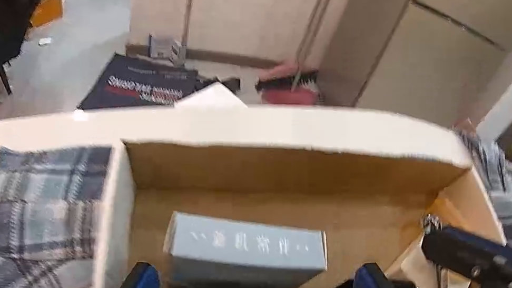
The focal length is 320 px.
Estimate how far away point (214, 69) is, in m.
1.43
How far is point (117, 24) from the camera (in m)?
1.57
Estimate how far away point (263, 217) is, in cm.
18.5
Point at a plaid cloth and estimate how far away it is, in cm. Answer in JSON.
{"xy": [3, 269], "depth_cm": 12.8}
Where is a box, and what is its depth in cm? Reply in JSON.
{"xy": [214, 255], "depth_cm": 11.8}
